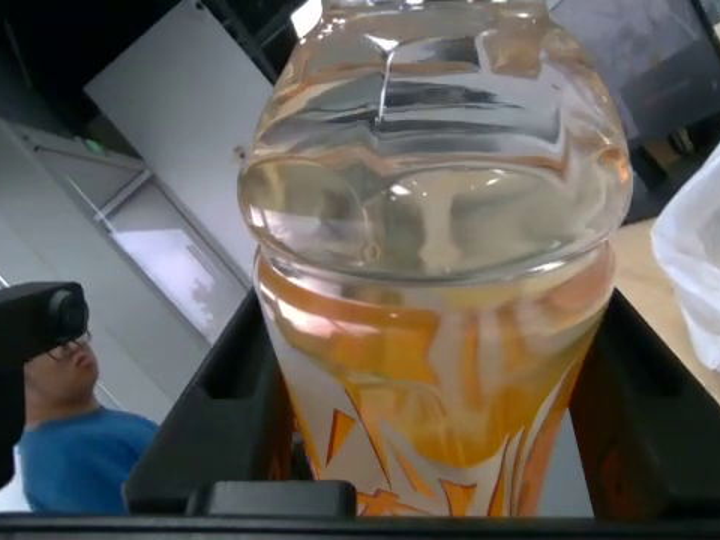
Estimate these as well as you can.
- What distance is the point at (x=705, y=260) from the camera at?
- 46.8 centimetres
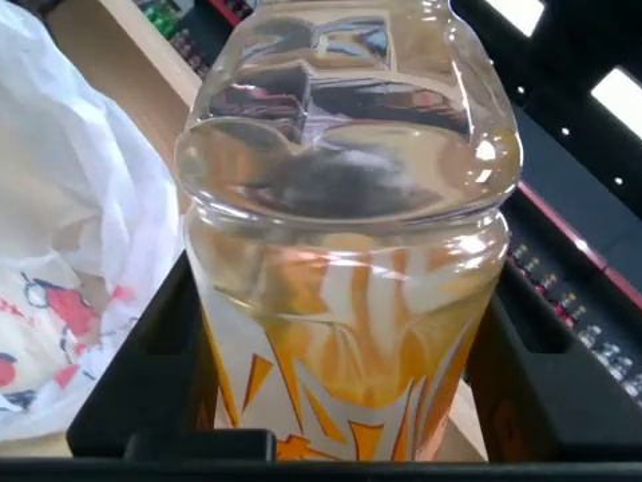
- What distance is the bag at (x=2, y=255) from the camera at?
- 31.9 centimetres
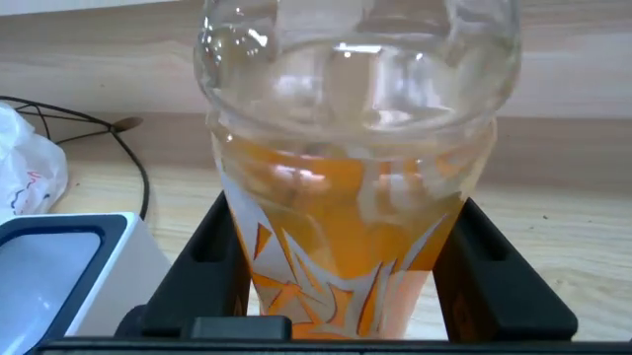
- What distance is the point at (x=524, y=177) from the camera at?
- 28.9 centimetres
